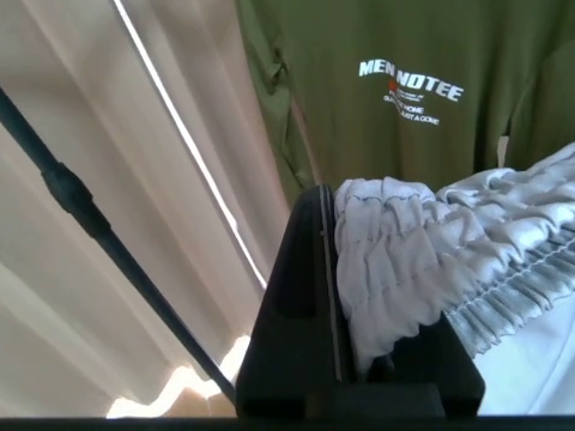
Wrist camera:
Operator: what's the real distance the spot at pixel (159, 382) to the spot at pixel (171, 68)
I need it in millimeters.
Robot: 849 millimeters
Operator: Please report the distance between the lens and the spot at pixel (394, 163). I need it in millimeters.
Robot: 580 millimeters
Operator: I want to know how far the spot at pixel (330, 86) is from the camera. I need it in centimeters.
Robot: 54.2 centimeters
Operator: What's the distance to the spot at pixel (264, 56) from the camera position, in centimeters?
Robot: 56.8 centimeters
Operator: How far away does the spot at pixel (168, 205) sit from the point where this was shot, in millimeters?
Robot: 787 millimeters
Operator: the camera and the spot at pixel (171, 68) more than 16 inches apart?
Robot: Yep
